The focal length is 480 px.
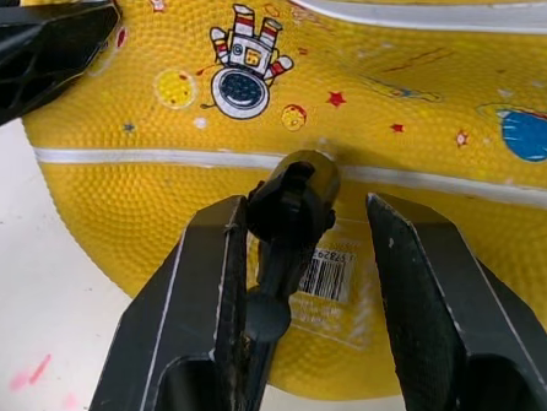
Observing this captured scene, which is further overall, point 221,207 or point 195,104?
point 195,104

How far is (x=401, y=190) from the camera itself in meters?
0.12

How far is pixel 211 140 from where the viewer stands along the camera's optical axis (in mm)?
141

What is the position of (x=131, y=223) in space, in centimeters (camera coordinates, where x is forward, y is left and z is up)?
(14.6, 4.3, -0.6)

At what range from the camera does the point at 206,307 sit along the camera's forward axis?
6.6 centimetres

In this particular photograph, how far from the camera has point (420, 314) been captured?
0.07 metres

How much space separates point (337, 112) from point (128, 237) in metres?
0.07

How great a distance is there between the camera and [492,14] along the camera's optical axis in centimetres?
7.2

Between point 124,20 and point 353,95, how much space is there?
0.07m

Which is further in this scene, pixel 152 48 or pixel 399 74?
pixel 152 48

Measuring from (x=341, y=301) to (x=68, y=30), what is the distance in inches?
3.86

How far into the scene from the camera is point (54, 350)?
0.719 ft

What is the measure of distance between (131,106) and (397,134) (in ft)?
0.25

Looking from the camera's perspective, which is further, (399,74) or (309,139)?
(309,139)

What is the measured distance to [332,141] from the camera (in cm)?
13.0

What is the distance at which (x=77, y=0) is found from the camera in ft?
0.39

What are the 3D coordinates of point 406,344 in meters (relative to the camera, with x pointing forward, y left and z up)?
(0.082, -0.022, -0.023)

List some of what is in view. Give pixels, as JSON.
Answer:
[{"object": "needle", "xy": [291, 211]}]
